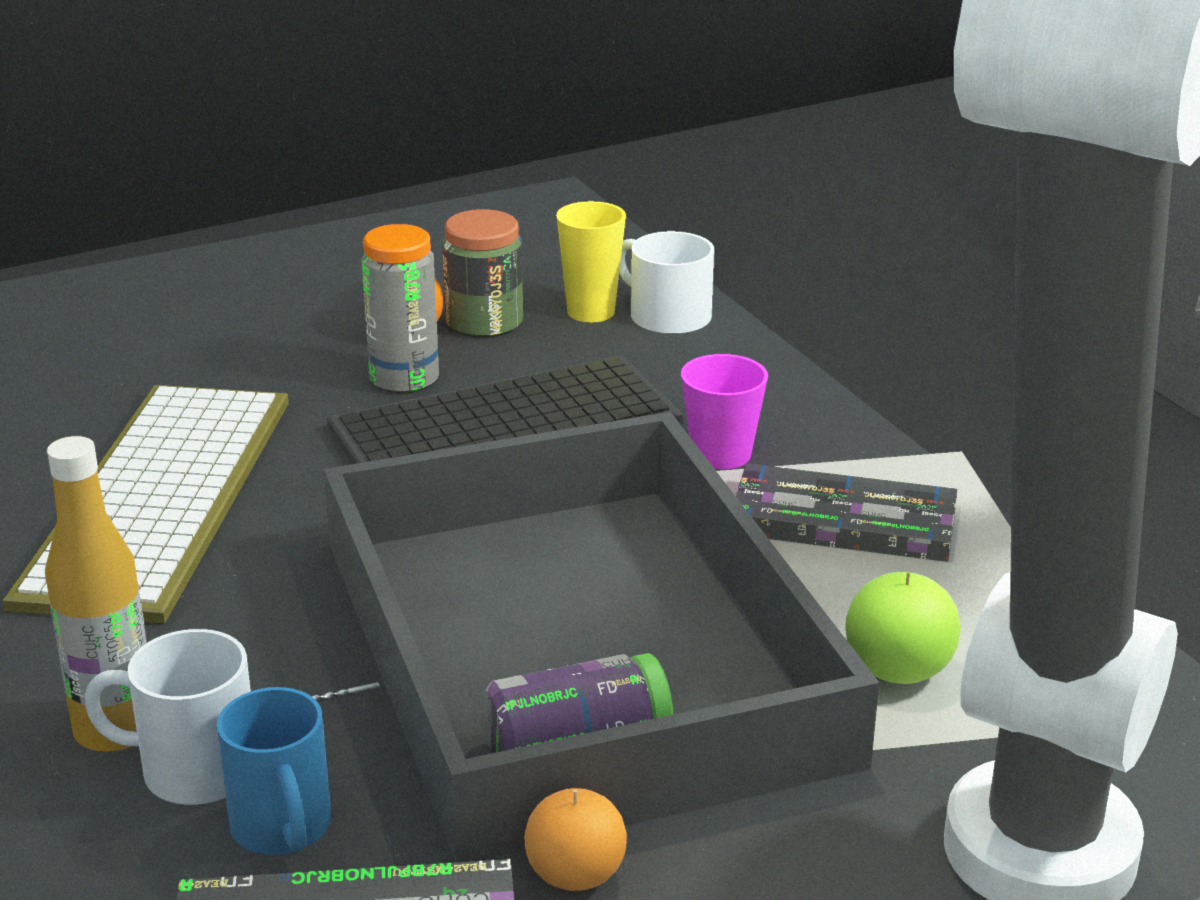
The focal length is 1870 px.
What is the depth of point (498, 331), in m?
1.88
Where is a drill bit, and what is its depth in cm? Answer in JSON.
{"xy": [349, 691], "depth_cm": 137.6}
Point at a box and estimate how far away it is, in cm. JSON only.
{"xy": [850, 511], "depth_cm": 156.0}
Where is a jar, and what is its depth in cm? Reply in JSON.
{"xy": [482, 273], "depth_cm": 184.0}
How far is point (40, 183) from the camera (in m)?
3.50
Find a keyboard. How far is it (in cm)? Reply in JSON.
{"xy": [501, 410], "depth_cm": 171.7}
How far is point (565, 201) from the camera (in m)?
2.19
